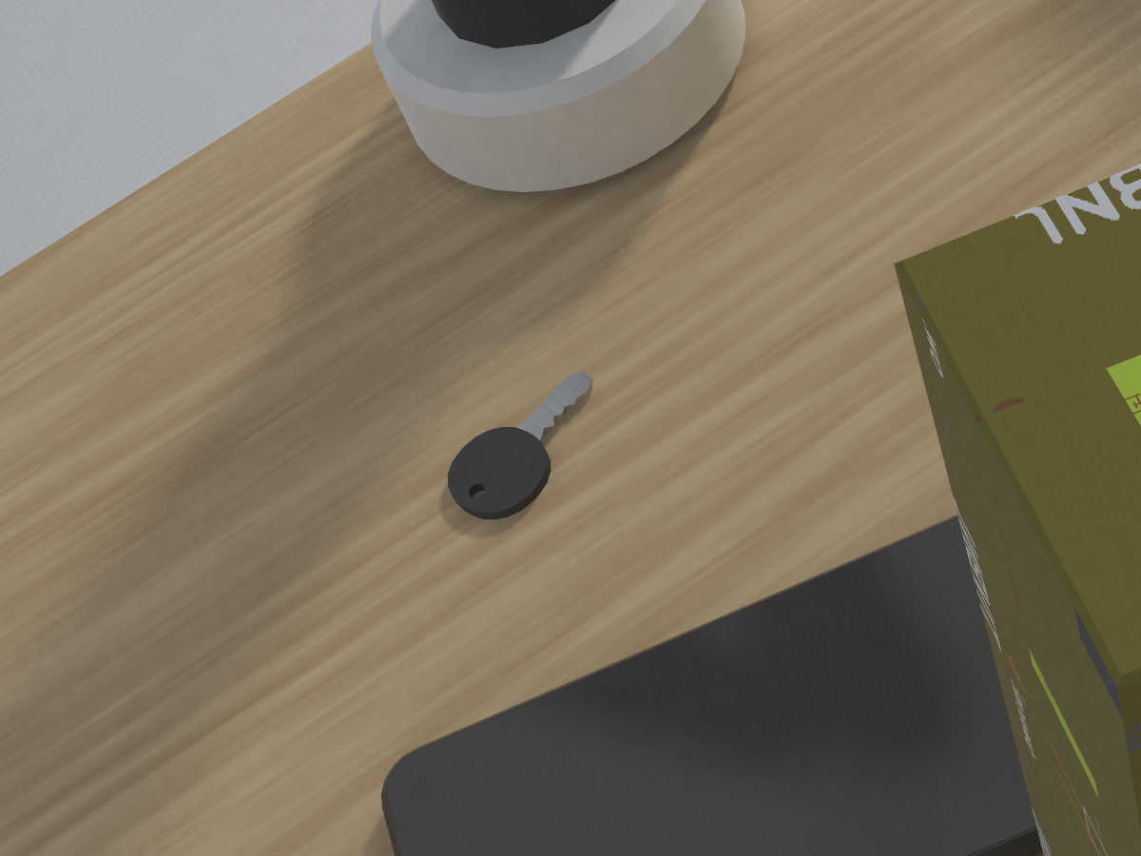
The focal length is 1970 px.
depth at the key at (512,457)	17.7 inches.
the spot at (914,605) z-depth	15.3 inches.
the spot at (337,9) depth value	79.9 inches.
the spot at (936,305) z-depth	8.6 inches.
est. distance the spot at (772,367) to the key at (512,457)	2.5 inches.
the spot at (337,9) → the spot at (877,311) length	65.4 inches.
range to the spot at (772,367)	17.6 inches.
